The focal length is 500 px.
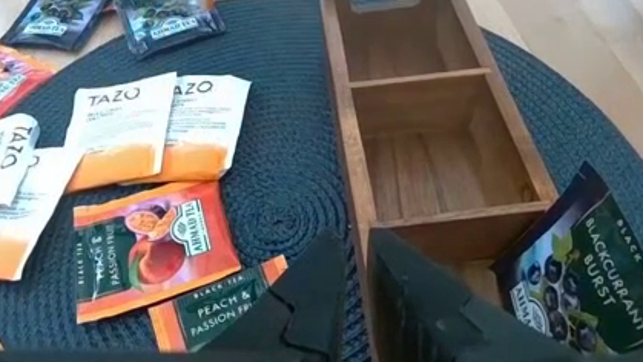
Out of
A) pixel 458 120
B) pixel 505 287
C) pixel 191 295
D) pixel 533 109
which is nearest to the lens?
pixel 505 287

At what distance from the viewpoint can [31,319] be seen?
0.228 meters

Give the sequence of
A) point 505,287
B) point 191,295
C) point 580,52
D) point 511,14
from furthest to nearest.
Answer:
point 511,14
point 580,52
point 191,295
point 505,287

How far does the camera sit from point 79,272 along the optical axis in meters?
0.238

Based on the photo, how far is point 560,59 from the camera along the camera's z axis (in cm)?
30.6

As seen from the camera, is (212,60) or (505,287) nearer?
(505,287)

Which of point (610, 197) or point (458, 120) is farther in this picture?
point (458, 120)

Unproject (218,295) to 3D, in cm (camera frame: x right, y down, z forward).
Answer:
(-4.7, 5.2, 22.6)

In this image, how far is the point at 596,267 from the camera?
0.507 ft

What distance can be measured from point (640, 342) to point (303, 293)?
11.3 cm

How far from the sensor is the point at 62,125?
30.2 centimetres

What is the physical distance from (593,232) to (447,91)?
106 millimetres

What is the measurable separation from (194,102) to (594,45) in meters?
0.250

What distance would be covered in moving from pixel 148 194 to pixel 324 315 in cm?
21.5

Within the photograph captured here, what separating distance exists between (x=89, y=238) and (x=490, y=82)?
208 mm

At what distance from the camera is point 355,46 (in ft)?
1.001

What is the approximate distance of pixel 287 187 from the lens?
26.4 cm

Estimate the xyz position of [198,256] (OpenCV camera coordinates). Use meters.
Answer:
(-0.059, 0.036, 0.238)

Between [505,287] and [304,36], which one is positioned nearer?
[505,287]

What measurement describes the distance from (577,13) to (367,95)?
0.618ft

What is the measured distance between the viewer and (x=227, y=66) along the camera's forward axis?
12.75 inches

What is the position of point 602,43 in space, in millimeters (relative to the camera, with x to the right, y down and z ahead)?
(175, -86, 312)

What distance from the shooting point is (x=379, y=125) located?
0.835 ft
